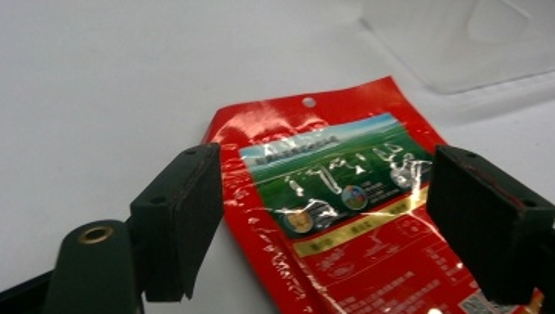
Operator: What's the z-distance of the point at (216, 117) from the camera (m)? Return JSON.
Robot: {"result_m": 0.197}
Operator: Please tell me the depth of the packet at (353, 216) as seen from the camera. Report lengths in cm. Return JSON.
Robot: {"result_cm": 17.3}
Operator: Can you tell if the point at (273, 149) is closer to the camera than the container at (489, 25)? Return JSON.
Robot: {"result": true}
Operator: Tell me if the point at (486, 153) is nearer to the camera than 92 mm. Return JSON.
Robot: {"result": false}
